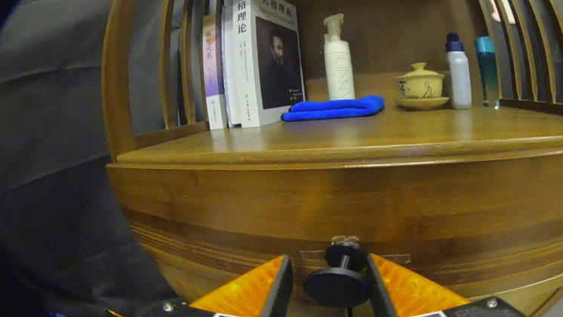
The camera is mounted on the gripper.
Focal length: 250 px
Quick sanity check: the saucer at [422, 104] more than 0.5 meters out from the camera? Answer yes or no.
no

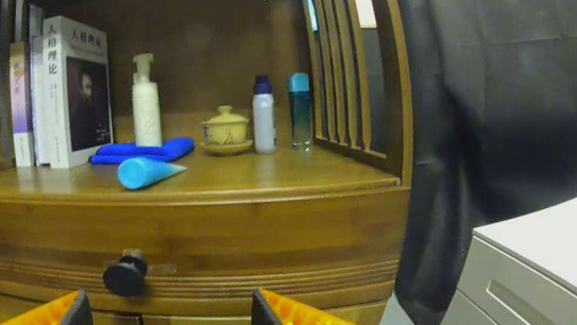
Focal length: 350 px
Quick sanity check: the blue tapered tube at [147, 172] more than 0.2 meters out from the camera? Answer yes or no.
yes

